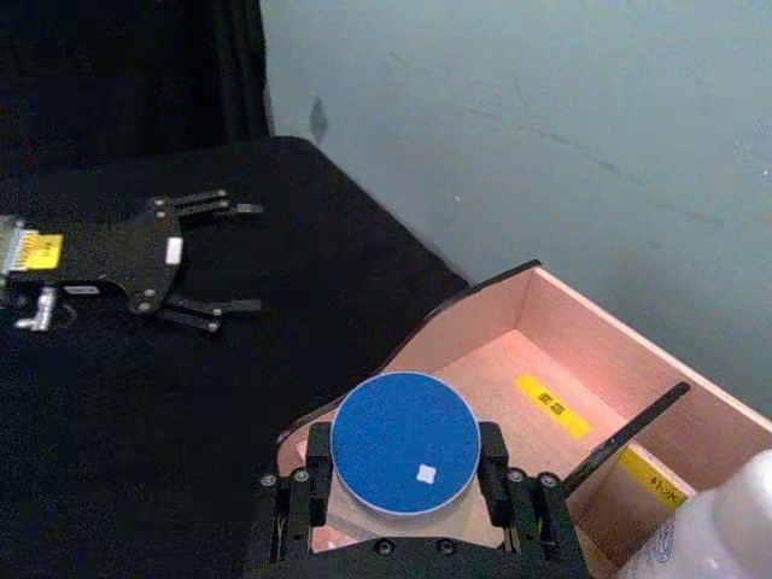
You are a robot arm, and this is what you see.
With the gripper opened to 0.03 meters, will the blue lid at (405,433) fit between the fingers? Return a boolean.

false

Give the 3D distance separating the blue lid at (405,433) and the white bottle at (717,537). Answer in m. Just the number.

0.103

